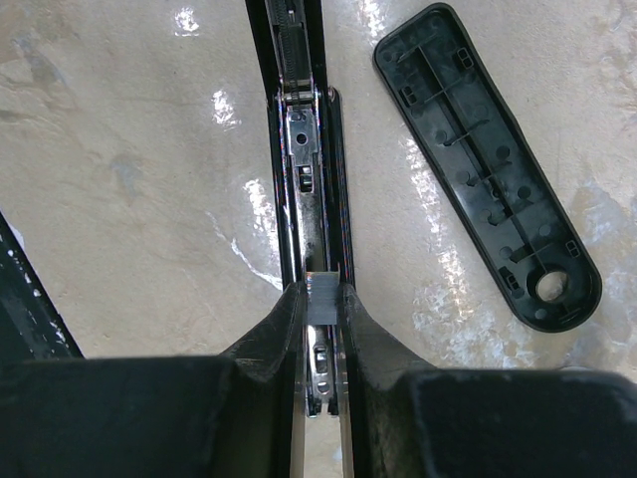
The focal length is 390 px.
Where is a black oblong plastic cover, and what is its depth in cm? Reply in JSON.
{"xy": [465, 129], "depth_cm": 16.8}
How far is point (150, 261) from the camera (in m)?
0.20
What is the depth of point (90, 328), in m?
0.21
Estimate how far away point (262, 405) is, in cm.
4.7
